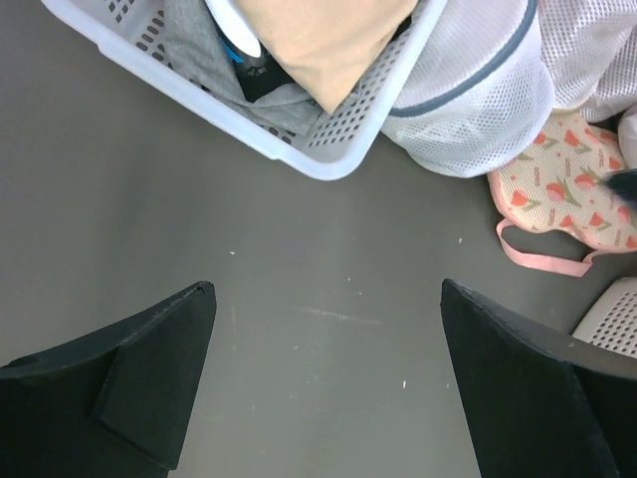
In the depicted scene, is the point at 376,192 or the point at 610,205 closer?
the point at 376,192

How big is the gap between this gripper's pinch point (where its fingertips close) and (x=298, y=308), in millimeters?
271

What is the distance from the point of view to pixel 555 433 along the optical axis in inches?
2.88

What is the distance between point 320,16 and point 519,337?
0.318 metres

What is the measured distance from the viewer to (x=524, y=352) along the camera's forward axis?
8.5 centimetres

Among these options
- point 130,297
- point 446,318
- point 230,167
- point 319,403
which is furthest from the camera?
point 319,403

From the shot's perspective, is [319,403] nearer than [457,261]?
Yes

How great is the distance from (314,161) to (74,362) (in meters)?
0.256

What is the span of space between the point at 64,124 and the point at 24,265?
0.420 feet

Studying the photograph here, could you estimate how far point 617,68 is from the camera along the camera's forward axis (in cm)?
48.2

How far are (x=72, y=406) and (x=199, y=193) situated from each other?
33.1 centimetres

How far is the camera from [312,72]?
0.334 m

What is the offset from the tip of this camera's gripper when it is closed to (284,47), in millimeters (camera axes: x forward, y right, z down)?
(174, -34, -180)

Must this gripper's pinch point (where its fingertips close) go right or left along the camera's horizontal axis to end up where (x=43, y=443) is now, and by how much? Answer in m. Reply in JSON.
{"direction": "left", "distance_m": 0.047}

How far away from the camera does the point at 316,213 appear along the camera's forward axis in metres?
0.421

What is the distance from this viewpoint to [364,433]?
1.439ft

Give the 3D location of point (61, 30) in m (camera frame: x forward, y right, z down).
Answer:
(0.343, -0.234, -0.187)

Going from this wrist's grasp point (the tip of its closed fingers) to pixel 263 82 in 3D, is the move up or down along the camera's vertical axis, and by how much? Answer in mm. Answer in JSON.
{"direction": "up", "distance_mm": 161}

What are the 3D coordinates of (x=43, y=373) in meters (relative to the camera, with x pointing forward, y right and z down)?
(0.062, -0.045, 0.022)

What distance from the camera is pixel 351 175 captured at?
1.428ft

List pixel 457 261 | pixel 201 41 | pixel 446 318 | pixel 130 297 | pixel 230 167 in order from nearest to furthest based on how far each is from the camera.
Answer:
pixel 446 318 < pixel 201 41 < pixel 130 297 < pixel 230 167 < pixel 457 261

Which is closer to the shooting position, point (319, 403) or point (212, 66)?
point (212, 66)

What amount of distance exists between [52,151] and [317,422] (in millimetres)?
370

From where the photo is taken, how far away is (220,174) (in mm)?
388

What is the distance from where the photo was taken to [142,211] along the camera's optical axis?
1.195 ft

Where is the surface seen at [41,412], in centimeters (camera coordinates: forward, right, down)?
(6.1, -4.5, 2.7)

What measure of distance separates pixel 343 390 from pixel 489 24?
0.381 meters
